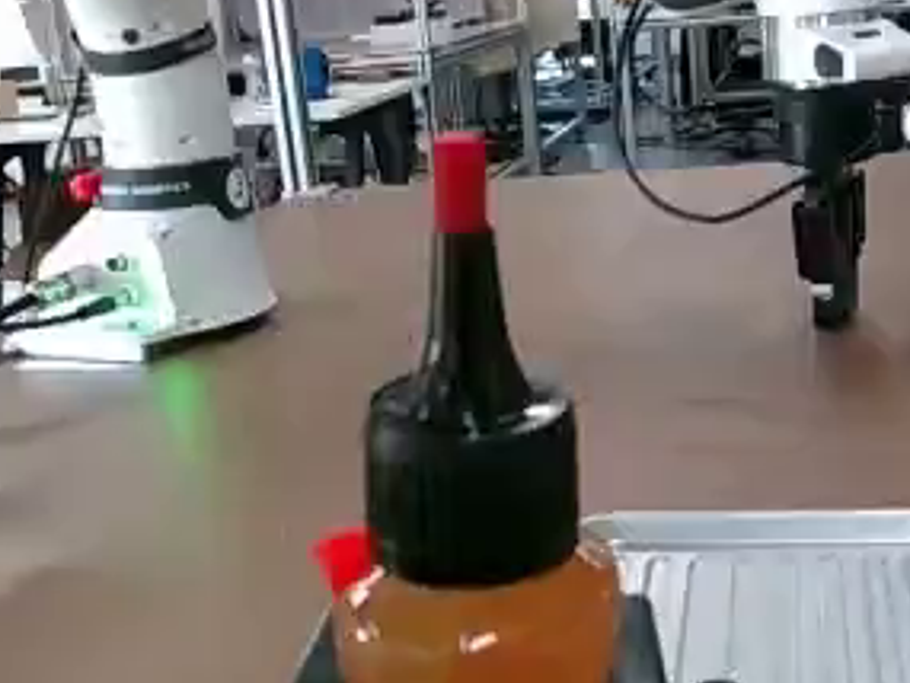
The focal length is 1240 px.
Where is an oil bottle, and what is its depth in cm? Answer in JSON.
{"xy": [474, 639], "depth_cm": 11.4}
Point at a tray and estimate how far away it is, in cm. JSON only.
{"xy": [863, 630], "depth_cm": 51.8}
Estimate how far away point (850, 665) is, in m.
0.493
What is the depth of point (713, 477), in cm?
69.0
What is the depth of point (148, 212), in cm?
101.2
